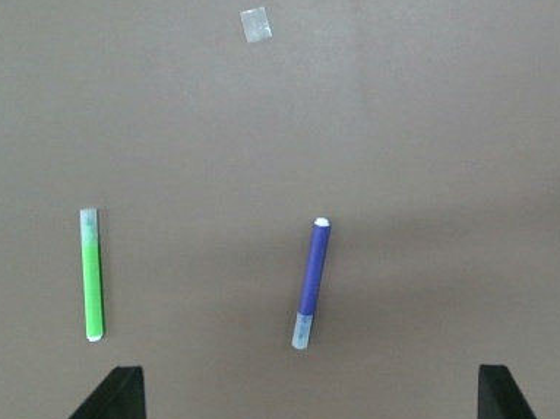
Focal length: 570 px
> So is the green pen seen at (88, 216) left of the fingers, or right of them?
left
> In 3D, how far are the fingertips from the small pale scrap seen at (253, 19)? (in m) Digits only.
0.412
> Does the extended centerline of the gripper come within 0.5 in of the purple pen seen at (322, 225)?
no
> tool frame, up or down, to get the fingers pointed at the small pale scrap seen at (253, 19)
up
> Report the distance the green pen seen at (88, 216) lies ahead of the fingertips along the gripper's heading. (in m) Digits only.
0.368
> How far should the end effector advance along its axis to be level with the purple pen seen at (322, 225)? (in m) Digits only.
0.371
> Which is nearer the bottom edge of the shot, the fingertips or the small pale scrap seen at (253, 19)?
the fingertips
